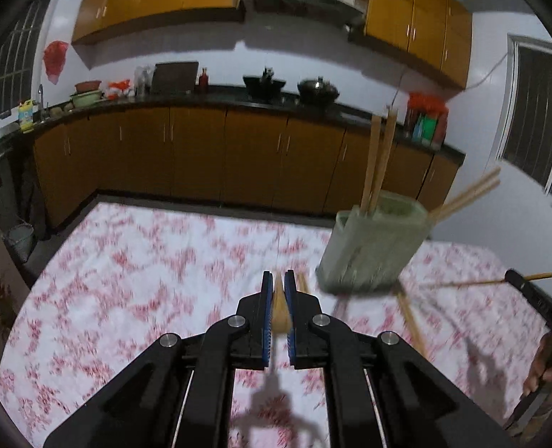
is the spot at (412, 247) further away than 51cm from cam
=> no
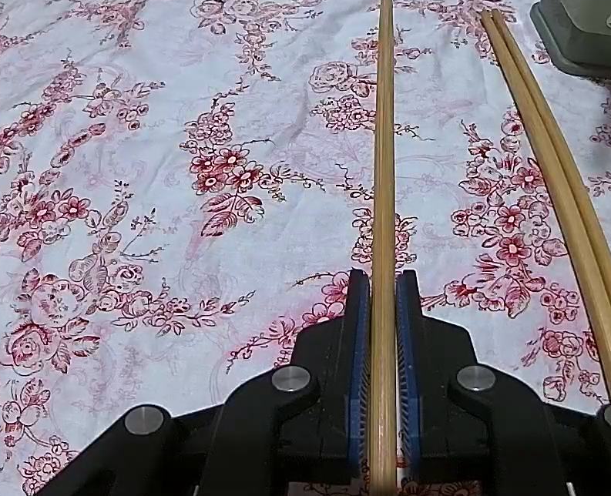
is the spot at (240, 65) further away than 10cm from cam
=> yes
